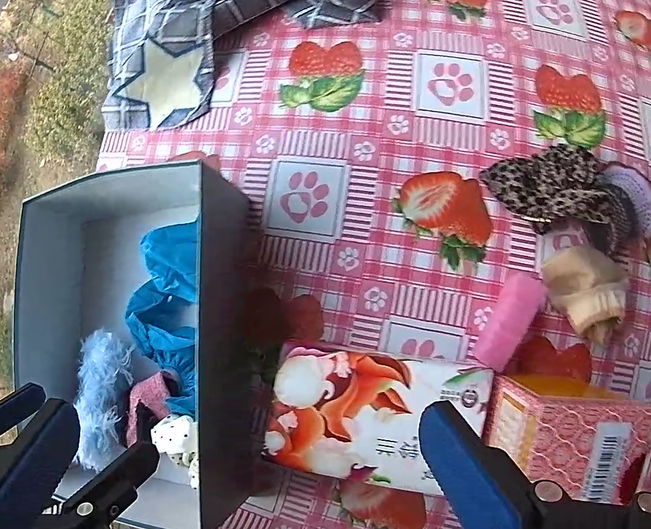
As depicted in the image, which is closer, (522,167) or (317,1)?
(522,167)

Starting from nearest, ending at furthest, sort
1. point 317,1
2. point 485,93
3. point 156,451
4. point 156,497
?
point 156,451 → point 156,497 → point 485,93 → point 317,1

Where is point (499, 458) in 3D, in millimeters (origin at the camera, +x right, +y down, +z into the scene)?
(44, 45, 85)

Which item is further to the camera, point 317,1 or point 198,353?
point 317,1

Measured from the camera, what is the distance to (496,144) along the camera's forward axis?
33.5cm

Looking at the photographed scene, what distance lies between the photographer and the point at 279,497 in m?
0.328

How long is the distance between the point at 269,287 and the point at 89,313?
20.8cm

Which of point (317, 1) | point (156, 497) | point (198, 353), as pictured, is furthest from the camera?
point (317, 1)

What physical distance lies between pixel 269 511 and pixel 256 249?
0.242m

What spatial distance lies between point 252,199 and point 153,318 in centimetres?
14.4

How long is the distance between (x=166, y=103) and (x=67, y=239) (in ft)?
0.603

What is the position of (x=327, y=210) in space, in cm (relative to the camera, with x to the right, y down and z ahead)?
(0.3, -4.7, 35.8)

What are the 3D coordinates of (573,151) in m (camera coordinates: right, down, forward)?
(0.209, -0.093, 0.288)

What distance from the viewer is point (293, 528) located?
0.312 meters

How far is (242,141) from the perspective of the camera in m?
0.384

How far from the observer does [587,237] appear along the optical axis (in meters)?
0.307

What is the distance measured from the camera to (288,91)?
0.378 meters

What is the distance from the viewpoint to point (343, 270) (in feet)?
1.144

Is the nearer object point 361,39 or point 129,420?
point 129,420

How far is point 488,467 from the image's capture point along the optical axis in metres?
0.081

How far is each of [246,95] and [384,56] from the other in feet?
0.472

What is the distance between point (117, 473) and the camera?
0.137 meters

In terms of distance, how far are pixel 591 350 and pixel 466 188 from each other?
178 millimetres
